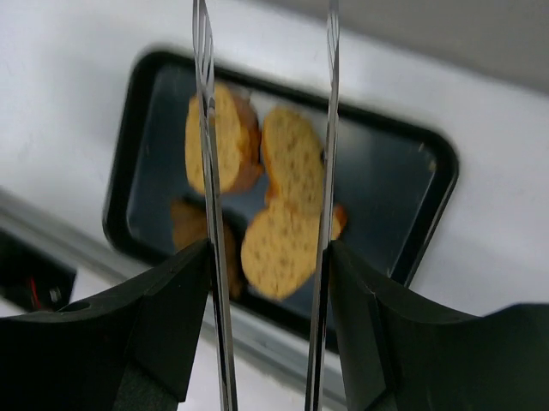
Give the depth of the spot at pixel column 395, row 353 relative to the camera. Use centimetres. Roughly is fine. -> 6 centimetres.
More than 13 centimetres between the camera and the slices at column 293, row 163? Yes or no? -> Yes.
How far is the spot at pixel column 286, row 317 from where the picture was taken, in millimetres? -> 364 millimetres.
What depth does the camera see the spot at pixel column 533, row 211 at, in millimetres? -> 293 millimetres.
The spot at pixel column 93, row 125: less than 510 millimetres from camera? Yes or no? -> Yes.
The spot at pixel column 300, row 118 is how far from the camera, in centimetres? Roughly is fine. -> 33 centimetres.
